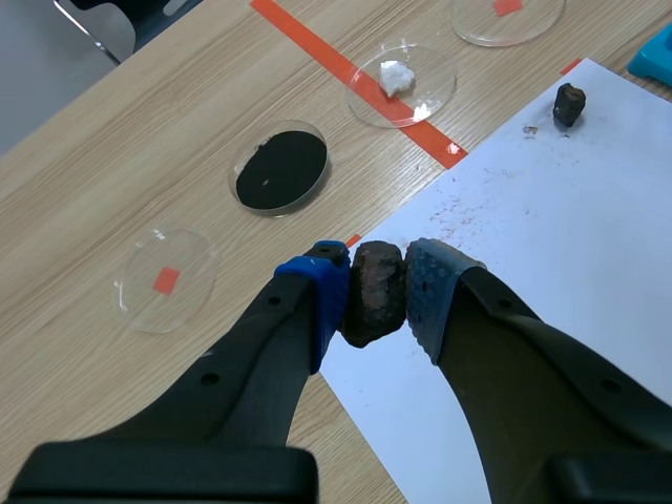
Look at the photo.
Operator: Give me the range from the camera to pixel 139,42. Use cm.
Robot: 98.4cm, roughly.
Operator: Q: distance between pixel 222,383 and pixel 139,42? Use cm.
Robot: It comes to 116.0cm.
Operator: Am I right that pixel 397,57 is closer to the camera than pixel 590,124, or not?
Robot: nope
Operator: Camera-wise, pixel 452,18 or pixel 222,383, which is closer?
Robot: Closer: pixel 222,383
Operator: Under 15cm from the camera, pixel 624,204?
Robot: nope
